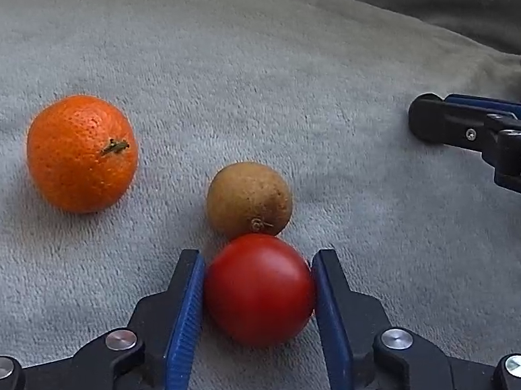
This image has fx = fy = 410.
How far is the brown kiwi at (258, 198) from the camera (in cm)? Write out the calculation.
Actual size ≈ 2.8 cm
Opposite edges: (205, 203), (293, 195)
Size in the image = √((293 - 205)² + (203 - 195)²) = 88 px
Distance = focal length × actual size / size in the image = 410 × 2.8 / 88 = 13.0 cm
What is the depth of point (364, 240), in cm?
15.0
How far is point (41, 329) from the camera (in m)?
0.10
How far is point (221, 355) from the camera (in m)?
0.11
